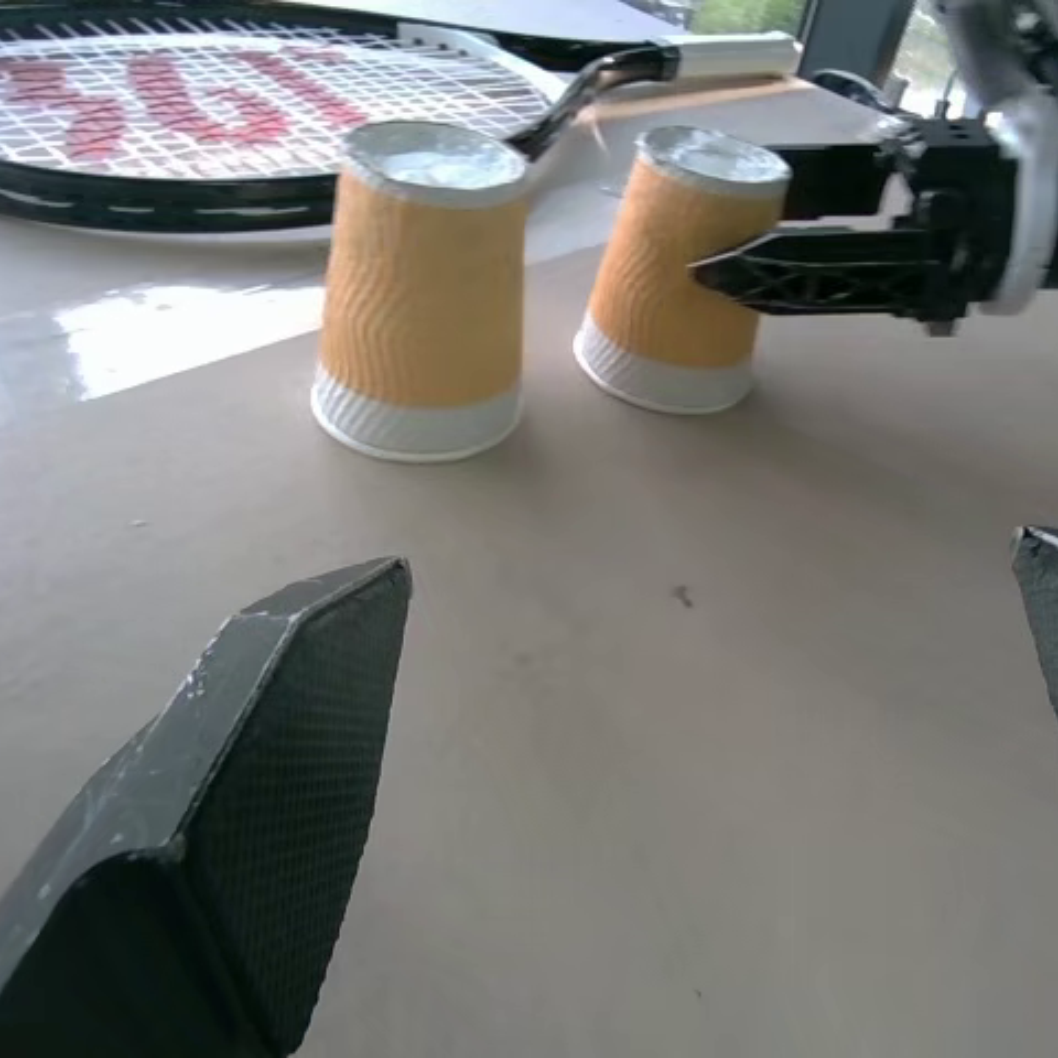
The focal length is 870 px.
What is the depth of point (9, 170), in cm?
30.2
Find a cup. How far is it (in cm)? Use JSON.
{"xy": [417, 384], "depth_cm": 25.1}
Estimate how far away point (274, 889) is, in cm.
6.7
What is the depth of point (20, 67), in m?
0.402
